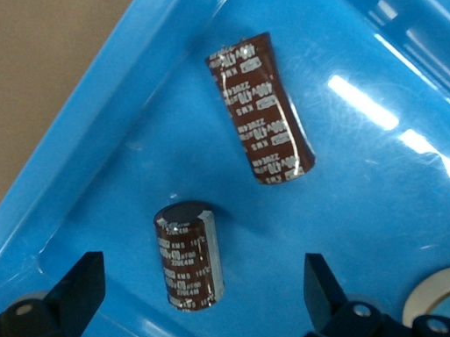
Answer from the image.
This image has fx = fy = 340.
Q1. you're the gripper. is the dark brown capacitor at pixel (243, 68) less than 0.04 metres from your fingertips?
A1. nope

